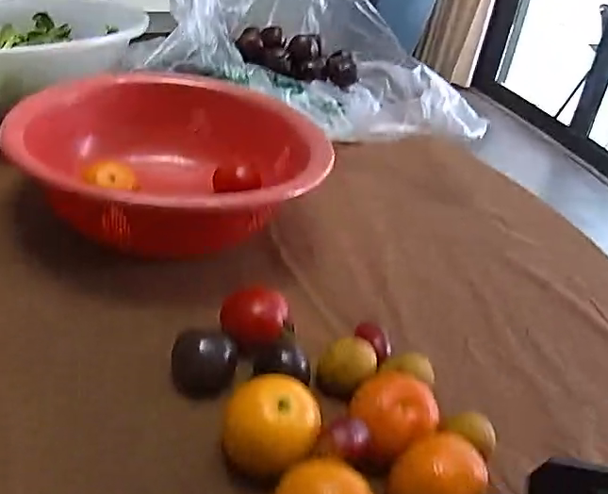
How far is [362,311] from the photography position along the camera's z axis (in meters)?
0.319

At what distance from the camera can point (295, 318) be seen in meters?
0.301

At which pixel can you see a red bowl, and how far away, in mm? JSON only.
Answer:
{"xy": [154, 224], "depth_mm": 282}

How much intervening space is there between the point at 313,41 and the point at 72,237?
1.036 ft

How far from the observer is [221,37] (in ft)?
1.452

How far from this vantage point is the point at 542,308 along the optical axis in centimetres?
36.7

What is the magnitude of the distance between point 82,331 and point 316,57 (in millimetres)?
371

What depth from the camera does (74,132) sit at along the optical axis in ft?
1.207

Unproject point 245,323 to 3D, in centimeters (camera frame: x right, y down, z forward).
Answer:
(-2.7, 3.5, 26.3)

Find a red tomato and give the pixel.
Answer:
(236,178)

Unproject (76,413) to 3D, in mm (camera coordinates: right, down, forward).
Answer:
(-93, 67, 219)

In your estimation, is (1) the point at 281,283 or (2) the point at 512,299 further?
(2) the point at 512,299

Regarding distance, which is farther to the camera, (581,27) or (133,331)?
(581,27)

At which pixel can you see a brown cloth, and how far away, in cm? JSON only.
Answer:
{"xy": [59, 441], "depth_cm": 20.5}

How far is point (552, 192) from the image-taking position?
1911 mm

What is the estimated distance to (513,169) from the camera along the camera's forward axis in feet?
6.503

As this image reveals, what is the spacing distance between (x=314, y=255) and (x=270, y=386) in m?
0.154

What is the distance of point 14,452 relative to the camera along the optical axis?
0.640 feet

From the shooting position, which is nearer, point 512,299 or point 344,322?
point 344,322

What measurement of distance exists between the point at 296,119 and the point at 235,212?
136 mm
